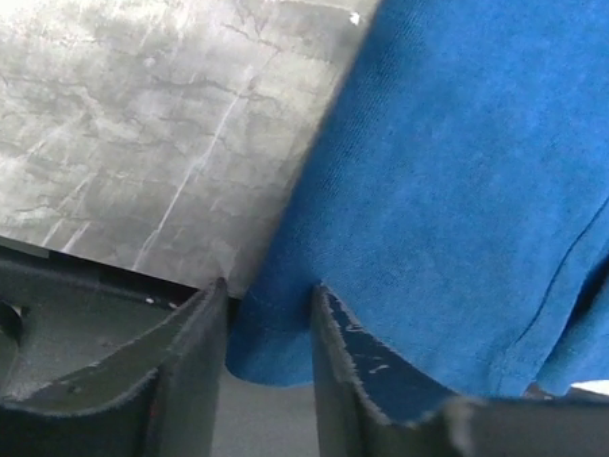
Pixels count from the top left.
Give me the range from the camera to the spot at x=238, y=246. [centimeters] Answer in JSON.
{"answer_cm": 14.2}

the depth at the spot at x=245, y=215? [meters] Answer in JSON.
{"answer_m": 0.137}

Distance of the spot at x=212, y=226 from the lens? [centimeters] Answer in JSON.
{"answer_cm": 13.6}

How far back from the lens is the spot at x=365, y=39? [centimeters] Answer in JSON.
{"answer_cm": 12.2}

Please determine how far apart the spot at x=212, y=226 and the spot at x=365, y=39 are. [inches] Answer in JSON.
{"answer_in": 2.3}

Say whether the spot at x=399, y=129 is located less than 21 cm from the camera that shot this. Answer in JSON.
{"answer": true}

